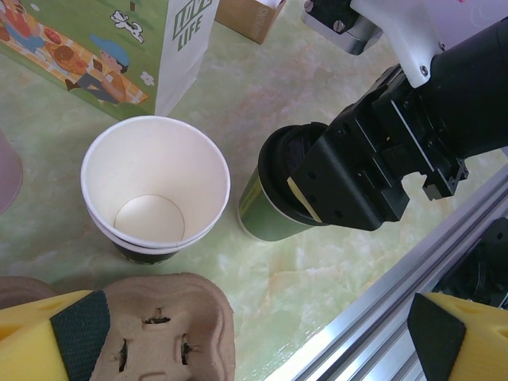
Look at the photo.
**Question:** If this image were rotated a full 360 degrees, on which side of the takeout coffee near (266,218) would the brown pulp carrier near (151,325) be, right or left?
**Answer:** left

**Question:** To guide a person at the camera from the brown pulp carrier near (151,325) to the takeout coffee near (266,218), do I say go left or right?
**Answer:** right

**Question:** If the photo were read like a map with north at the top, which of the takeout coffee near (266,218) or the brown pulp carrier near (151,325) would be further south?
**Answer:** the brown pulp carrier

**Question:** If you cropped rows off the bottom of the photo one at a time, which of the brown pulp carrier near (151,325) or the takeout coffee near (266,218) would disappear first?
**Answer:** the brown pulp carrier

